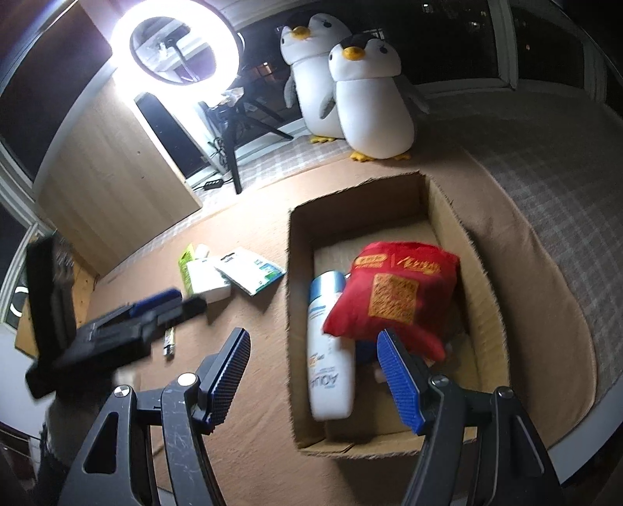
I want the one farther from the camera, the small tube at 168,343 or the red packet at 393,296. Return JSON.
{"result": "small tube"}
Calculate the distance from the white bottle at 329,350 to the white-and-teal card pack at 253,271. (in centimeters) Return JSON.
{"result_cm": 16.7}
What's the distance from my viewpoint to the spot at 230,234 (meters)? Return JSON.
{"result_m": 0.407}
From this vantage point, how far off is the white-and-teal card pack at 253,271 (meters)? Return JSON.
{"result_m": 0.315}
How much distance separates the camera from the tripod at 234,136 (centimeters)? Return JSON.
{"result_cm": 42.1}
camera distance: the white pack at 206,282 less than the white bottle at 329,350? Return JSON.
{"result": false}
